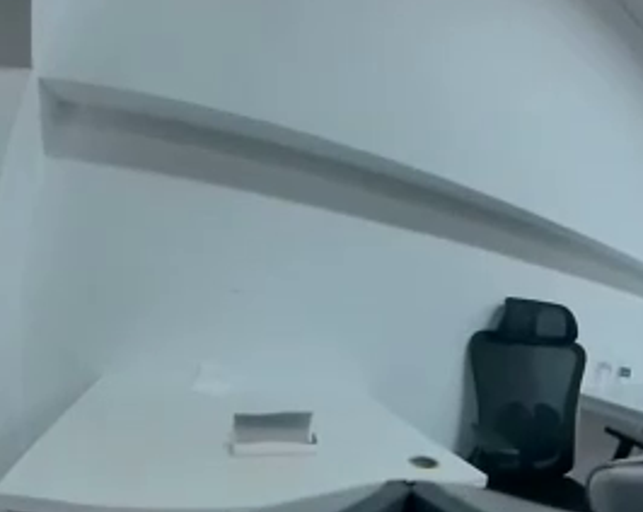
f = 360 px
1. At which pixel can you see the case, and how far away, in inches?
274,431, 27 in
